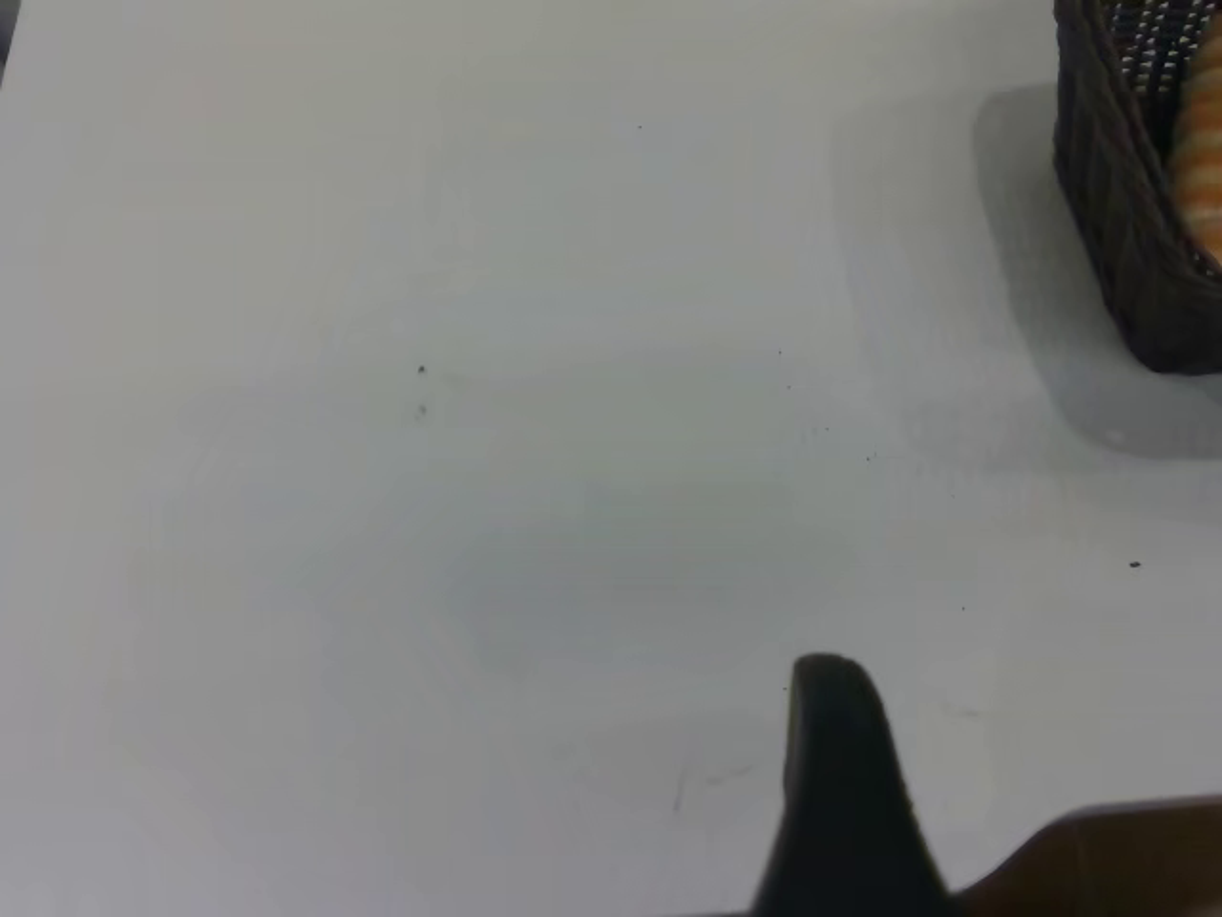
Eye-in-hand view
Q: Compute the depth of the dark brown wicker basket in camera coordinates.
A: 21 inches.
